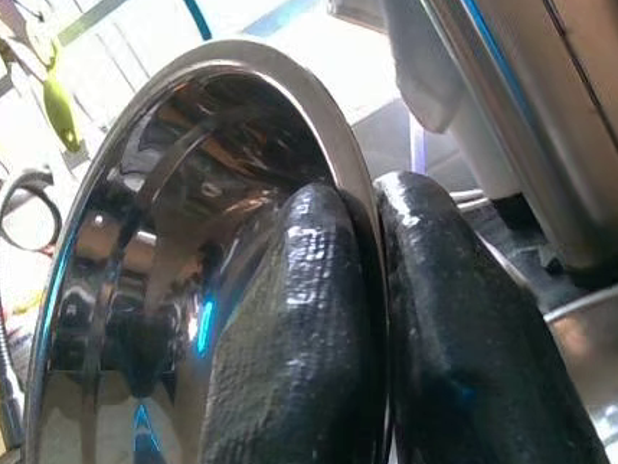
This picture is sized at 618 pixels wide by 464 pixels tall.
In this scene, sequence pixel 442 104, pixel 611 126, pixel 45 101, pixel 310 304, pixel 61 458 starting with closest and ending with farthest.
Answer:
pixel 310 304 < pixel 61 458 < pixel 611 126 < pixel 442 104 < pixel 45 101

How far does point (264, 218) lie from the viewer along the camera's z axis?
0.172 meters

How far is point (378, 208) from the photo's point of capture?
0.282ft

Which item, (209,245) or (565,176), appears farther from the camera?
(565,176)

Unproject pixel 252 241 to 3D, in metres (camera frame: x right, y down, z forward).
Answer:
(-0.017, 0.003, 0.174)

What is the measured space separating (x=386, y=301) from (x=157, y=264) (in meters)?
0.122

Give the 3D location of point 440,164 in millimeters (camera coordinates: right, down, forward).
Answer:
(111, -57, 477)

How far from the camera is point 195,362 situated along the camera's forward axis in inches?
7.08

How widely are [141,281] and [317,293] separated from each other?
131mm

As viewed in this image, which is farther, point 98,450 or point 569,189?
point 569,189

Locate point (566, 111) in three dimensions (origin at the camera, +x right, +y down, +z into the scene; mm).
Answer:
(117, -55, 251)

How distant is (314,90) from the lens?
0.106 m

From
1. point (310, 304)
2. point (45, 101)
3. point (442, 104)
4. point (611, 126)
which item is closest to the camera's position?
point (310, 304)

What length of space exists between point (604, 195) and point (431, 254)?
226mm

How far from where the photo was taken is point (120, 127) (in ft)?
0.542

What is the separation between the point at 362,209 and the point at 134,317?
0.392 ft

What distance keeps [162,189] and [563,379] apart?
0.140 m

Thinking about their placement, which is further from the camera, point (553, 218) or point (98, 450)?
point (553, 218)

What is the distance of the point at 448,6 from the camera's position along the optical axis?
25.7 cm

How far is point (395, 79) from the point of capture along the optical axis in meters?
0.361

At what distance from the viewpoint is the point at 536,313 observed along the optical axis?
0.065m

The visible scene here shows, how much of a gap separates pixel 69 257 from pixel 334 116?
0.385 feet

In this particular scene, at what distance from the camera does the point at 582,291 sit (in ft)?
0.908
